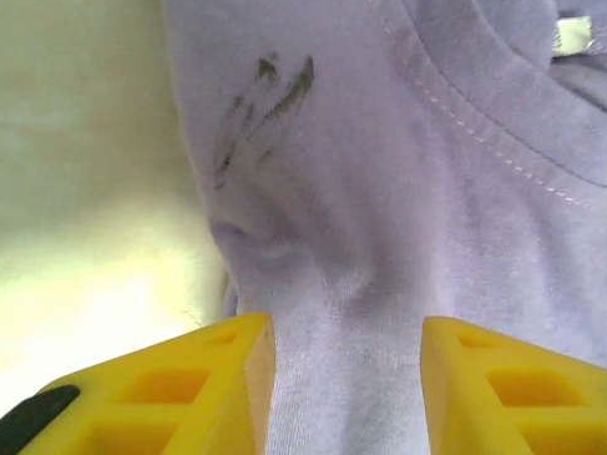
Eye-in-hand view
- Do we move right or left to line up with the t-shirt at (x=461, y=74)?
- Right
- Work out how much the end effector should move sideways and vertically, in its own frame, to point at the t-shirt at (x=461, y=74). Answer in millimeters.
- 32 mm to the right; 33 mm up
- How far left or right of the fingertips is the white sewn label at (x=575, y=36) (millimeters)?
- 72 mm to the right
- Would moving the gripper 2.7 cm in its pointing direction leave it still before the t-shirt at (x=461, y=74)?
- Yes
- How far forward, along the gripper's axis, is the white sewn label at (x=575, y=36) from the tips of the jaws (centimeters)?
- 9 cm
